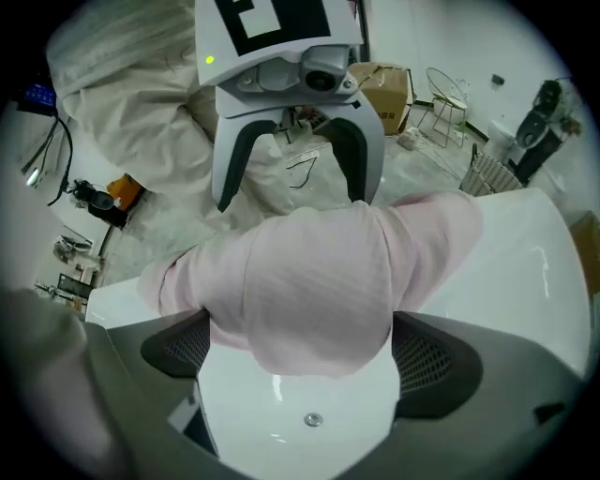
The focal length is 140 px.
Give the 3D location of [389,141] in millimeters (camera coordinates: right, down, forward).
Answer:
(859, -949, 996)

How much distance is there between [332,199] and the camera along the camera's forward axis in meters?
0.846

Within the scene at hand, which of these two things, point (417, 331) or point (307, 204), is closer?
point (417, 331)

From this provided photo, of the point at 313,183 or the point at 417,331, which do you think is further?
the point at 313,183

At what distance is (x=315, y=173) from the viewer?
3.203ft

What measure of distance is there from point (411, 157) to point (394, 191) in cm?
49.5

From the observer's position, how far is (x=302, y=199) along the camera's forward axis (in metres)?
0.908

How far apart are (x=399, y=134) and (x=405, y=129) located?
6.20 inches

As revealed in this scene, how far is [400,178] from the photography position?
79.3 centimetres

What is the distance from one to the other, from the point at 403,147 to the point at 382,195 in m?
0.711

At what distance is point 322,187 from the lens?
904mm

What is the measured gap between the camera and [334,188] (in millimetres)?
876

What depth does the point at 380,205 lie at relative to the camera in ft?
2.447

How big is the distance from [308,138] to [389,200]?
1035mm

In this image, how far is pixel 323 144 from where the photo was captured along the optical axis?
3.678 feet

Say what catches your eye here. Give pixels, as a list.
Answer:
- cloth (309, 282)

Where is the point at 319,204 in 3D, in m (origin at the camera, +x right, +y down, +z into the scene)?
(0.141, -0.242, 0.853)
